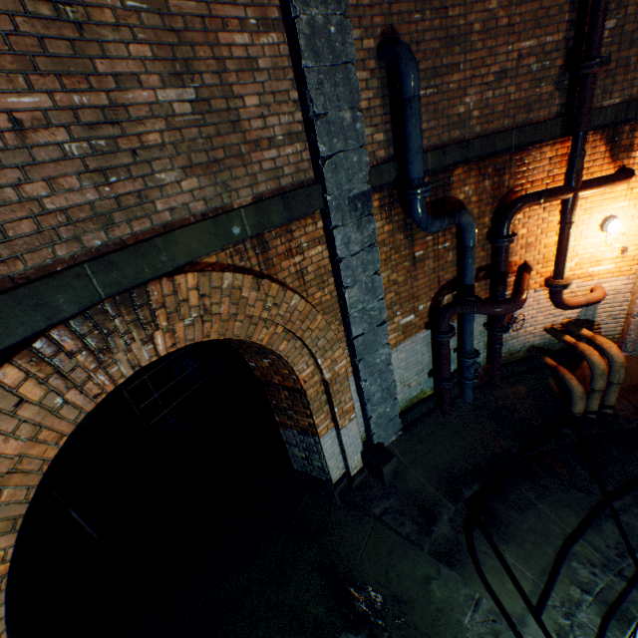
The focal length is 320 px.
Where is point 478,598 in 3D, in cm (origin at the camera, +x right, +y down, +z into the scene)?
(200, 351, 400)

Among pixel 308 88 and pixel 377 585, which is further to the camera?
pixel 377 585

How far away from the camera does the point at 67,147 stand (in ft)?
6.79

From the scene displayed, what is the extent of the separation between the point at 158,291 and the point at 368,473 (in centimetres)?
461

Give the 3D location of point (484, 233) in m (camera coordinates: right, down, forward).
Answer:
(2.68, -1.38, 5.16)

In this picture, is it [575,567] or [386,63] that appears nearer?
[386,63]

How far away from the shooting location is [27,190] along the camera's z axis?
194 cm

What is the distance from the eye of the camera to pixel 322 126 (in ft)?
10.8

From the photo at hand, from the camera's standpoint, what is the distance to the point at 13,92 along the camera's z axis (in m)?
1.84

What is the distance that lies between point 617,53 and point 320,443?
681 centimetres

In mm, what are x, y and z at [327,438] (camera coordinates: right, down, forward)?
(132, 1851, 4957)

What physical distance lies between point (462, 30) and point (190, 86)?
3460mm

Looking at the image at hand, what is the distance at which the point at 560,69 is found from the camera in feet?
14.2

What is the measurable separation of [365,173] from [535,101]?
2.89 meters

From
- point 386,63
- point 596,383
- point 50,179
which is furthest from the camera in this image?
point 596,383

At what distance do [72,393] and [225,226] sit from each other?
69.4 inches

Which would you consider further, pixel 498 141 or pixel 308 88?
pixel 498 141

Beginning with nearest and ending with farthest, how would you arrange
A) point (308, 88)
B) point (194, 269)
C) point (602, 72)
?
point (194, 269) → point (308, 88) → point (602, 72)

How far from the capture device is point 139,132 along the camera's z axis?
7.83ft

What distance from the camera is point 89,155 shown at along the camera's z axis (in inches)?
85.4

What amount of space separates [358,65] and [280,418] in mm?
4794

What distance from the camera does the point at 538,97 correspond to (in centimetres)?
443

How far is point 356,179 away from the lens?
3.71 metres
